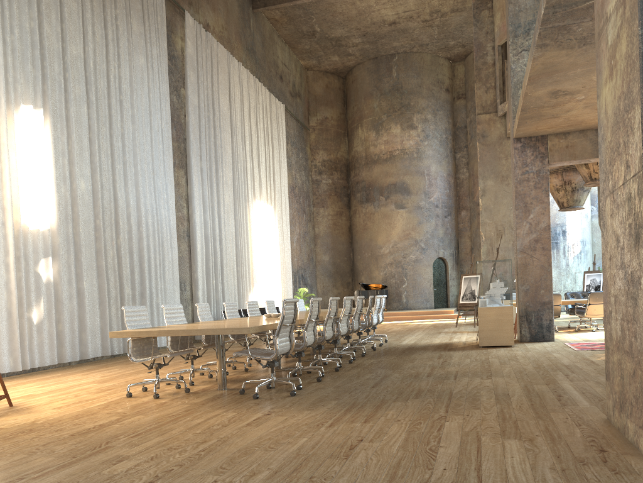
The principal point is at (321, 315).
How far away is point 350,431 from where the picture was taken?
13.6 ft

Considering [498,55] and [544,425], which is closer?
[544,425]

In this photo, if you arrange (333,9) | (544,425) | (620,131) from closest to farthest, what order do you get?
(620,131) → (544,425) → (333,9)

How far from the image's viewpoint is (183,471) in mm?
3329

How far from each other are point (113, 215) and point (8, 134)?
2.68 meters

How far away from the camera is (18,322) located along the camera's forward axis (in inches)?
345

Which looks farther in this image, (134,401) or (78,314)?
(78,314)

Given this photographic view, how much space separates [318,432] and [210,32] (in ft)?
50.6

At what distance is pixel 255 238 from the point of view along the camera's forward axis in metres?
18.5

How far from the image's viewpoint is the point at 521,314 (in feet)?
34.5

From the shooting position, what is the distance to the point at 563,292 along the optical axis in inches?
901

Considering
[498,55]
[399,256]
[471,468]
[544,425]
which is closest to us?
[471,468]

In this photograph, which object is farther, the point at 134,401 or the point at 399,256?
the point at 399,256

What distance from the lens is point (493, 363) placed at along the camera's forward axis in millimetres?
7621

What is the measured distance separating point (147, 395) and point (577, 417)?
4.42 meters

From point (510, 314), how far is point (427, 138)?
16.6 meters

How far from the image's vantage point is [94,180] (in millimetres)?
10703

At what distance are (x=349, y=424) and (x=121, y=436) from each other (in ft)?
5.87

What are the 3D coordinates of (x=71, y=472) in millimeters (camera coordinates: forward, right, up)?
(3422, -1548, -968)

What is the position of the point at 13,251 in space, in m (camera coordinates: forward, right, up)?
(8.70, -4.86, 1.02)

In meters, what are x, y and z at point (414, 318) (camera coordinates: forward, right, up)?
(21.93, 3.68, -0.09)

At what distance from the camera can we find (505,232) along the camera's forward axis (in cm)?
1709

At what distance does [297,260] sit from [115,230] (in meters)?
12.2
